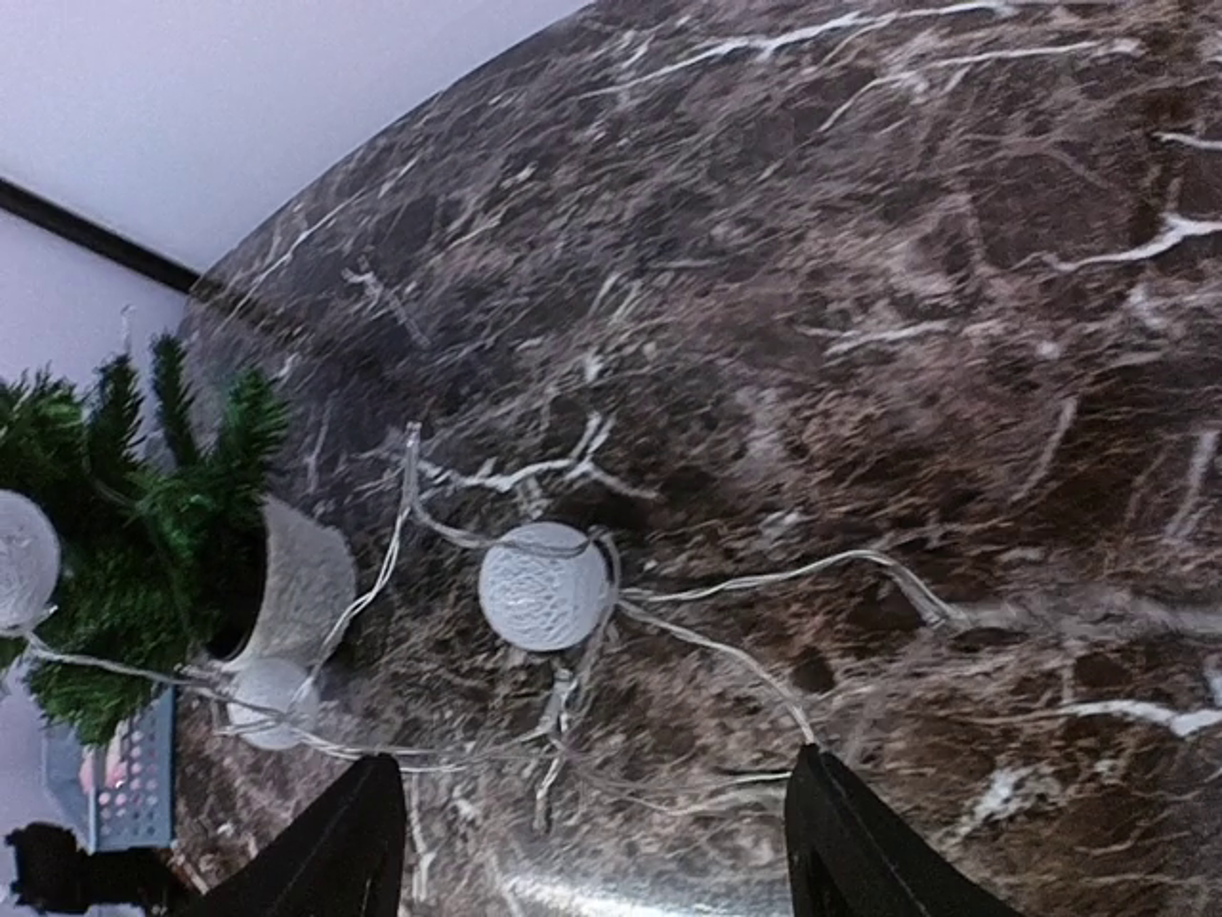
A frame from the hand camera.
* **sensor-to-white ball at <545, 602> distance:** 237 mm
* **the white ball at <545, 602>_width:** 50 mm
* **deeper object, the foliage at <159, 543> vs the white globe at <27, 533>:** the foliage
